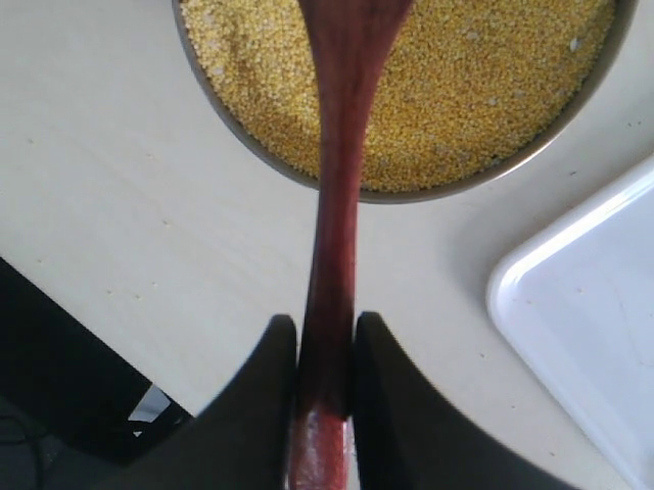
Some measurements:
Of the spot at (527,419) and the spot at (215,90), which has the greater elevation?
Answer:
the spot at (215,90)
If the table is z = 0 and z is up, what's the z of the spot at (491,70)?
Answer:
0.06 meters
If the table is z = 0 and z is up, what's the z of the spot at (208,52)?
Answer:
0.06 meters
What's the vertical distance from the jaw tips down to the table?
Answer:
0.15 meters
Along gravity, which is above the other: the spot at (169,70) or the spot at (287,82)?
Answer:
the spot at (287,82)
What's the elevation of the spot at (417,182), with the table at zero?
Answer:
0.06 meters
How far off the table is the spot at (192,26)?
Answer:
0.06 meters
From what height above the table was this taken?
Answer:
0.25 meters
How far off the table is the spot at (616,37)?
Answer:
0.07 meters
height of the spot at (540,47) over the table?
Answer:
0.06 meters
